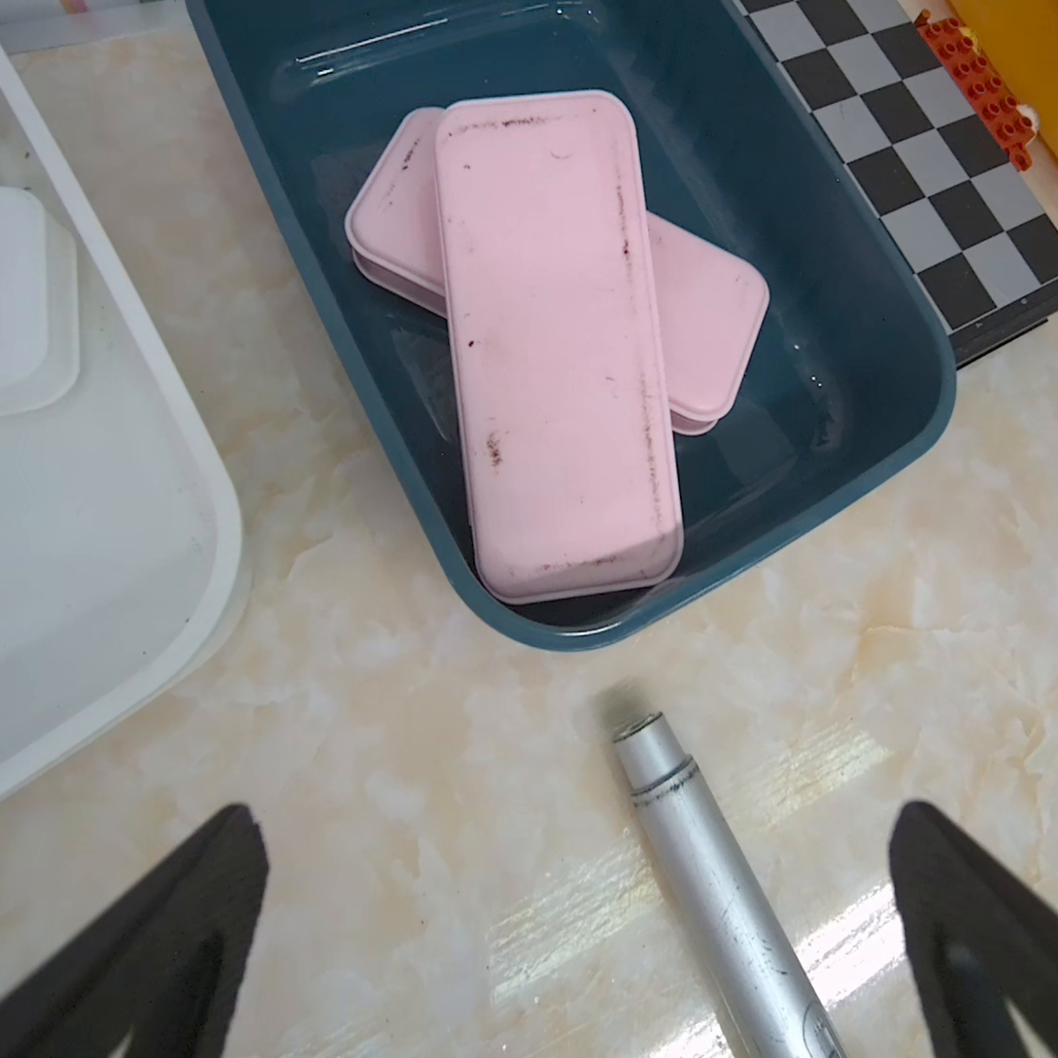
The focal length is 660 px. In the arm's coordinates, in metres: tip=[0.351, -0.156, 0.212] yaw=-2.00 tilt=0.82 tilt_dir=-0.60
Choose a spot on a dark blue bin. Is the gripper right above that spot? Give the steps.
Dark blue bin: pixel (366, 12)
Where the gripper would land: (501, 760)
Offset right in the image ≈ -0.086 m
Offset up in the image ≈ 0.354 m
Image right, in the arm's axes = (cos(yaw), sin(yaw)) = (cos(-2.00), sin(-2.00)) = (-0.416, -0.909)
Image up, in the arm's axes = (-sin(yaw), cos(yaw)) = (0.909, -0.416)
Move = offset right × image right + offset up × image up = -0.086 × (-0.416, -0.909) + 0.354 × (0.909, -0.416) = (0.358, -0.069) m
Target = tip + move = (0.351, -0.156) + (0.358, -0.069) = (0.709, -0.225) m
Length of the move = √(0.358² + (-0.069)²) = 0.365 m
Lined up (within 0.02 m)? 0.365 ≥ 0.02, so no
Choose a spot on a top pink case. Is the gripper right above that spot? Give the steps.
Top pink case: pixel (561, 384)
Where the gripper would land: (501, 760)
Offset right in the image ≈ 0.017 m
Offset up in the image ≈ 0.139 m
Image right, in the arm's axes = (cos(yaw), sin(yaw)) = (cos(-2.00), sin(-2.00)) = (-0.416, -0.909)
Image up, in the arm's axes = (-sin(yaw), cos(yaw)) = (0.909, -0.416)
Move = offset right × image right + offset up × image up = 0.017 × (-0.416, -0.909) + 0.139 × (0.909, -0.416) = (0.119, -0.073) m
Target = tip + move = (0.351, -0.156) + (0.119, -0.073) = (0.470, -0.229) m
Length of the move = √(0.119² + (-0.073)²) = 0.140 m
Lined up (within 0.02 m)? 0.140 ≥ 0.02, so no
